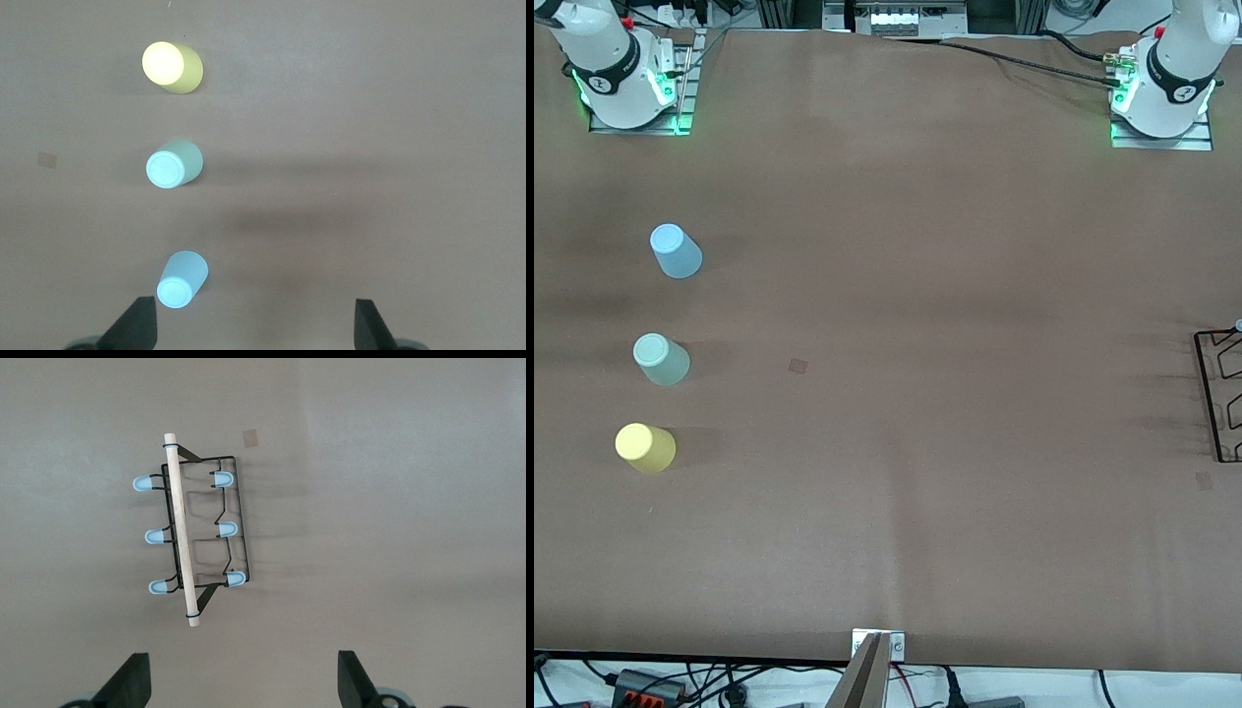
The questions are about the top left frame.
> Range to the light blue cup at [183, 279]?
0.535m
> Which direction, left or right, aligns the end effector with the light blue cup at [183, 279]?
left
